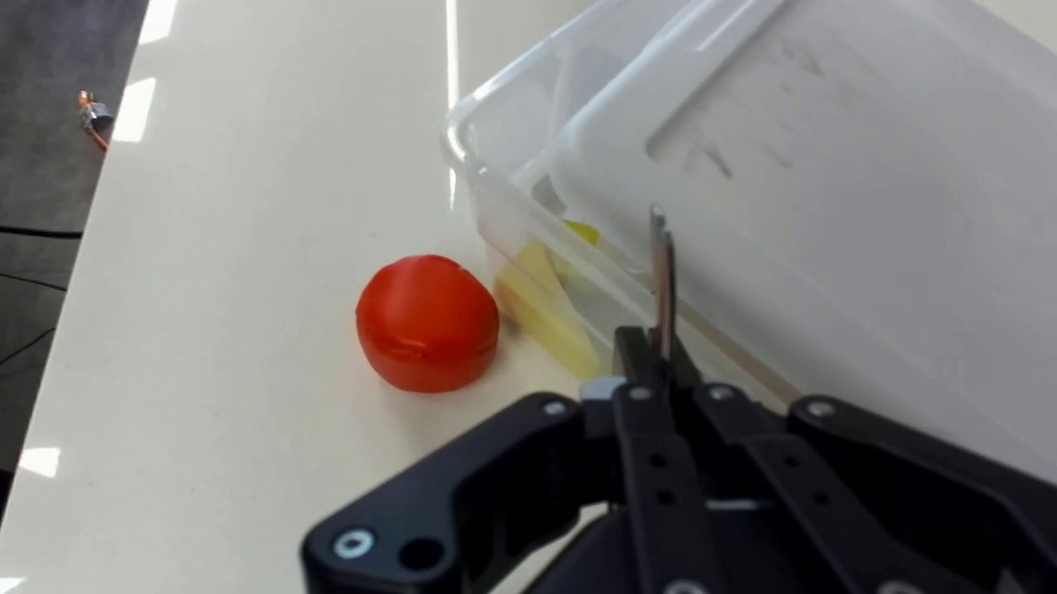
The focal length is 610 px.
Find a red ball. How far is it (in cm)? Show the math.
Pixel: (427, 324)
Edge pixels: (356, 323), (500, 323)
Apparent size = 500 − 356 = 144 px
Actual size ≈ 5.7 cm
Distance = focal length × actual size / apparent size = 610 × 5.7 / 144 = 24.1 cm
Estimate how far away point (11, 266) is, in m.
1.11
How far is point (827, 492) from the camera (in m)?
0.09
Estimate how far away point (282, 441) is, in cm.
24.7
